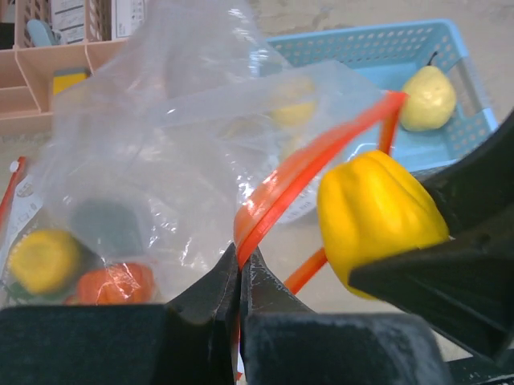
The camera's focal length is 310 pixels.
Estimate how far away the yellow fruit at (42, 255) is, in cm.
35.4
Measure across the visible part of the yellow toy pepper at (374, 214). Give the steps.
Physical size ≈ 7.3 cm
Endpoints: (325, 252), (418, 182)
Apparent size = √((418 − 325)² + (252 − 182)²) = 116 px
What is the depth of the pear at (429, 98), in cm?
41.5
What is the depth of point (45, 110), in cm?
40.6
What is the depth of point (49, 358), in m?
0.030
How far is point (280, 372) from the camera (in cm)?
2.9
